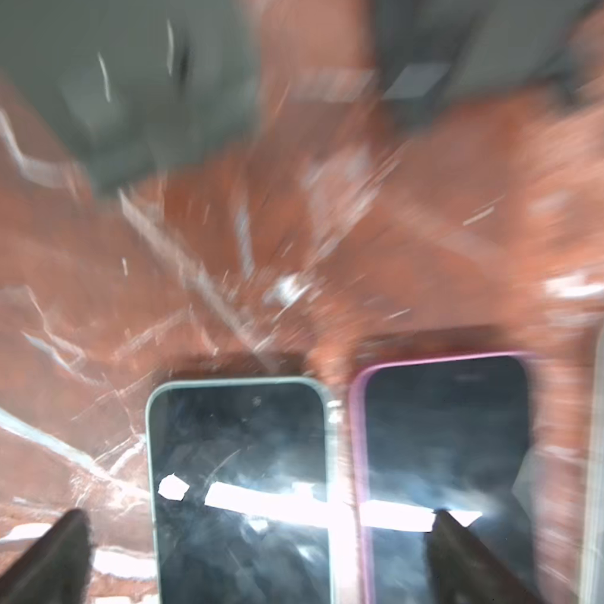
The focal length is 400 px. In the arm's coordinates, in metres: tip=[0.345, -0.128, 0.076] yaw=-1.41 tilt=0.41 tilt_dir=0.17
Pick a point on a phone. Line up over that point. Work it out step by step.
Phone: at (243, 437)
Going straight down, the gripper lands at: (255, 434)
Offset right in the picture ≈ -0.004 m
Offset up in the picture ≈ -0.001 m
Picture right, in the arm's axes = (cos(yaw), sin(yaw)) = (cos(-1.41), sin(-1.41)) = (0.160, -0.987)
Picture up, in the arm's axes = (-sin(yaw), cos(yaw)) = (0.987, 0.160)
Move = offset right × picture right + offset up × picture up = -0.004 × (0.160, -0.987) + (-0.001) × (0.987, 0.160) = (-0.002, 0.004) m
Goal = tip + move = (0.345, -0.128) + (-0.002, 0.004) = (0.343, -0.124) m
Length of the move = √((-0.002)² + 0.004²) = 0.004 m
Lined up before the move (within 0.02 m)? 0.004 < 0.02, so yes
